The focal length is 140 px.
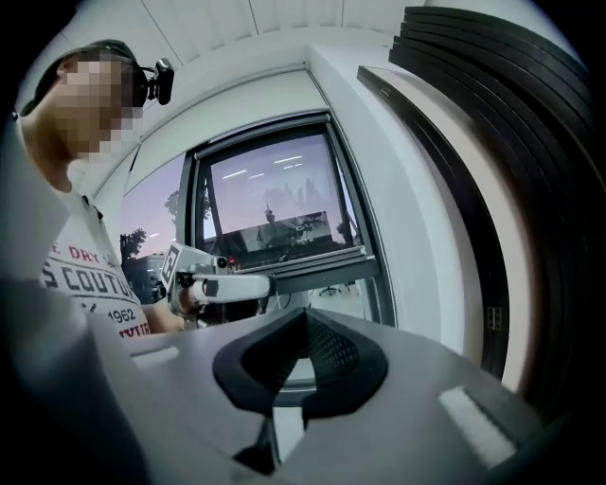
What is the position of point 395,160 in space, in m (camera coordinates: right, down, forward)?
(0.245, -0.219, 0.331)

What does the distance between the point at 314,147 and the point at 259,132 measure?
30.8cm

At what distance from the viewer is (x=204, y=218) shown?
0.65m

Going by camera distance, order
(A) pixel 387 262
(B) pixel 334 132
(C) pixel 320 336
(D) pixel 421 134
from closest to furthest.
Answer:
1. (C) pixel 320 336
2. (D) pixel 421 134
3. (A) pixel 387 262
4. (B) pixel 334 132

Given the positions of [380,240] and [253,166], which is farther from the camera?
[253,166]

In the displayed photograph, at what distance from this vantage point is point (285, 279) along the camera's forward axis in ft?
1.84

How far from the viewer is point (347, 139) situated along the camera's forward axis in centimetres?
59.9

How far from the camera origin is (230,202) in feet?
2.17

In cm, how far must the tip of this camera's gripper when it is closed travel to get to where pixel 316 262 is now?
46.2

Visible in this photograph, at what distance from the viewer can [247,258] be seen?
613 mm

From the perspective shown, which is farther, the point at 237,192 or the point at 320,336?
the point at 237,192

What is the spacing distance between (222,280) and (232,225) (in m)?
0.58

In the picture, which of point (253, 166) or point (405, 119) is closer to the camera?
point (405, 119)

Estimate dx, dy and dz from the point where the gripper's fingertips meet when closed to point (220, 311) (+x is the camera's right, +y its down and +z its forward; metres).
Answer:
(-0.118, 0.050, 0.068)

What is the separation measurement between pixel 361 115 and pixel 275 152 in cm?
46.3

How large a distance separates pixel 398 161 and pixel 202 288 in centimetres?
49.1

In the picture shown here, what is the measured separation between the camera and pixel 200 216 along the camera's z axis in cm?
64.0

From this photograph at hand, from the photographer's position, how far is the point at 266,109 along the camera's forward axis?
62.6cm

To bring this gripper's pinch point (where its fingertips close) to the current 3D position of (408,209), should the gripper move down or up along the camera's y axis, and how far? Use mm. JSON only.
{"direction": "up", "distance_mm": 133}

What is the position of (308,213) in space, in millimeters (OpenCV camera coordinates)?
(5, -114, 630)

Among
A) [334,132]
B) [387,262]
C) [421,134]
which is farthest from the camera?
[334,132]

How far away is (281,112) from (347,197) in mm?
592

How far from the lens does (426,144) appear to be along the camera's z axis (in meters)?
0.25

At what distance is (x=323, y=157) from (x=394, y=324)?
0.83 m

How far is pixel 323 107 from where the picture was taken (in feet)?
1.99

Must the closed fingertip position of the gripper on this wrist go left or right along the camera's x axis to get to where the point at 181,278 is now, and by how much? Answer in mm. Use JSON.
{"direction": "left", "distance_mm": 167}

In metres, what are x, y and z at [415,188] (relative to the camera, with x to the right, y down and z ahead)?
(0.270, -0.126, 0.297)
